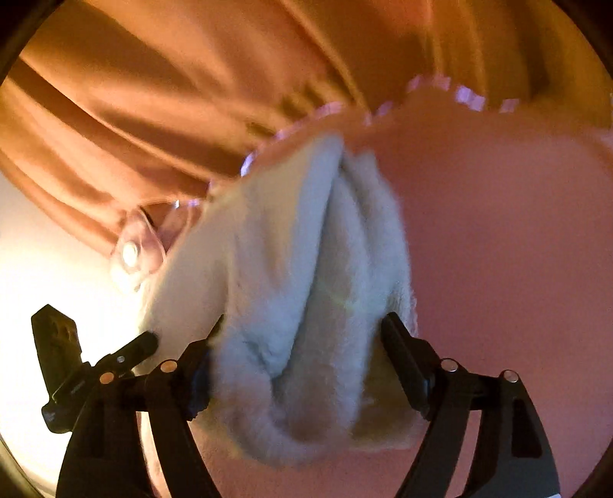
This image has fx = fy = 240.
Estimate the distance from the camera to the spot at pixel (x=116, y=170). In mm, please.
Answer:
293 mm
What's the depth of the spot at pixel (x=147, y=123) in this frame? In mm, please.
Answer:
246 mm
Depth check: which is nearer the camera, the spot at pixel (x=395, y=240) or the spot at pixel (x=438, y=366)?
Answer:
The spot at pixel (x=438, y=366)
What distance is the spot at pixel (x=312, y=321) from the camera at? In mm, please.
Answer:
113 mm
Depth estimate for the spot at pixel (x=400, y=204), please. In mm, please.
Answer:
158 mm
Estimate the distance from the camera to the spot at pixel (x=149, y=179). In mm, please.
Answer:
336 mm
